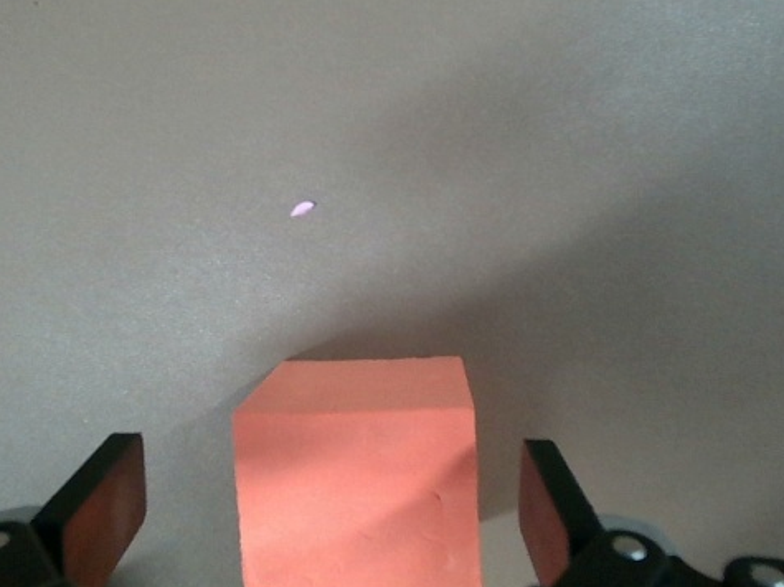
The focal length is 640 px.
Side offset from my fingertips to the orange foam cube near (354, 477)?
-> 0.2 inches right
What's the depth to the orange foam cube near (354, 477)?
[a] 6.5 inches
[b] 12.6 inches
-> a
